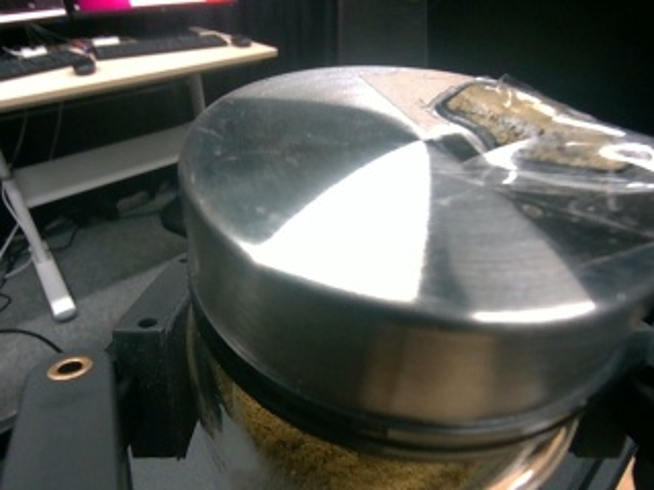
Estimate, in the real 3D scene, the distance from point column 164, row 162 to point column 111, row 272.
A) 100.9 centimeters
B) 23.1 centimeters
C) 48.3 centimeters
C
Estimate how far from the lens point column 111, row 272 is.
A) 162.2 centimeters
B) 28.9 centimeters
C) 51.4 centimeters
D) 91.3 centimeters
A
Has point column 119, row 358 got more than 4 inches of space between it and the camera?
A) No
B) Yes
A
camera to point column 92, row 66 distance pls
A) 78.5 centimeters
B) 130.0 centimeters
B
